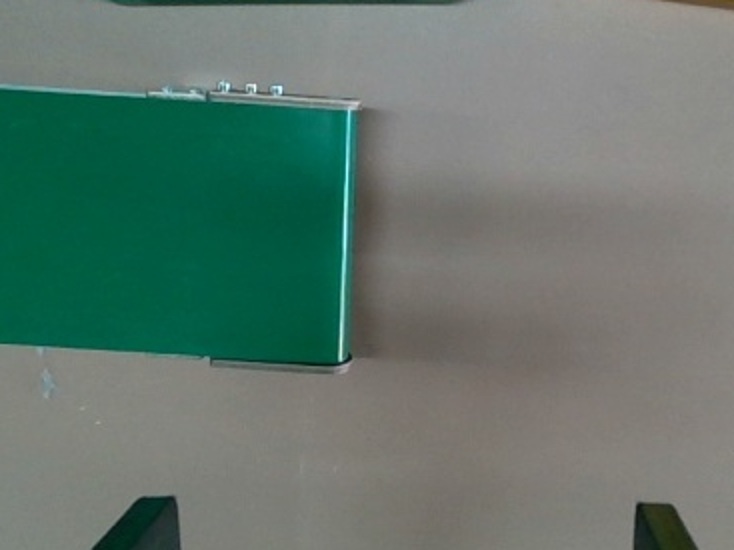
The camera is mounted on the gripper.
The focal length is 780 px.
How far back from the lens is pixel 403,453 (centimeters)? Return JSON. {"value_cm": 55.8}
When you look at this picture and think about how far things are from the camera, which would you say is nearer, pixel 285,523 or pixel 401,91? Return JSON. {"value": "pixel 401,91"}
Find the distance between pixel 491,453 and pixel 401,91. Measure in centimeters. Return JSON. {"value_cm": 26.1}
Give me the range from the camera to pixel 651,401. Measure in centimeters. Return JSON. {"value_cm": 52.7}
